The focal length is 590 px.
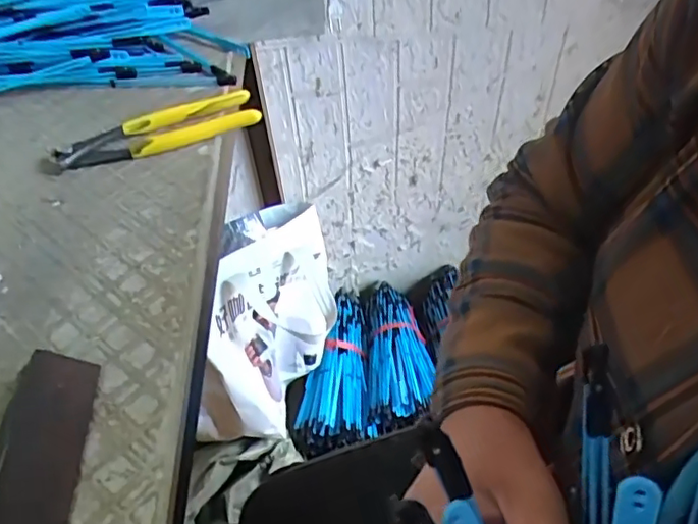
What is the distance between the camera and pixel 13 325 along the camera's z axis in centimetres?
35.9

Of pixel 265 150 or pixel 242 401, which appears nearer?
pixel 242 401

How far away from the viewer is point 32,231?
0.418 metres

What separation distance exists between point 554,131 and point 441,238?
73.3 cm

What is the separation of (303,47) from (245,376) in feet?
1.480

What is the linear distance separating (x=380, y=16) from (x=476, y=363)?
0.591 meters

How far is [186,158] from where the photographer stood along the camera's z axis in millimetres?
462

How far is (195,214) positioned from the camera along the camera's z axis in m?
0.416

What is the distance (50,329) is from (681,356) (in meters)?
0.336

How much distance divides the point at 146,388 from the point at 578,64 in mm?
748

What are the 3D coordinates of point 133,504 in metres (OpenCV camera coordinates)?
(-0.102, 0.115, 0.279)

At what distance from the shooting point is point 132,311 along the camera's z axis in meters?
0.362

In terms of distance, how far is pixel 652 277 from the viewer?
240 mm

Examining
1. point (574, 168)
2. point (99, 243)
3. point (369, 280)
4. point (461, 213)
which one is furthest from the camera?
point (369, 280)

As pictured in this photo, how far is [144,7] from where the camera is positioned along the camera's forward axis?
1.835ft

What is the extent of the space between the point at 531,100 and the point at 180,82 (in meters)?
0.546

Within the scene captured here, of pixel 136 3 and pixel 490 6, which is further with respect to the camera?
pixel 490 6

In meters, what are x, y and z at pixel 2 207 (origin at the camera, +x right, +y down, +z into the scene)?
(-0.261, -0.041, 0.442)

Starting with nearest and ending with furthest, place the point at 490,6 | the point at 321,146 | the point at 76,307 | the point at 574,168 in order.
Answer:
1. the point at 574,168
2. the point at 76,307
3. the point at 490,6
4. the point at 321,146

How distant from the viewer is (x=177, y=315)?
0.356 meters

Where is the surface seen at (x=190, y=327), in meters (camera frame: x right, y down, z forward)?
(-0.095, 0.039, 0.351)

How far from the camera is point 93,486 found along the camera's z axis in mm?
287
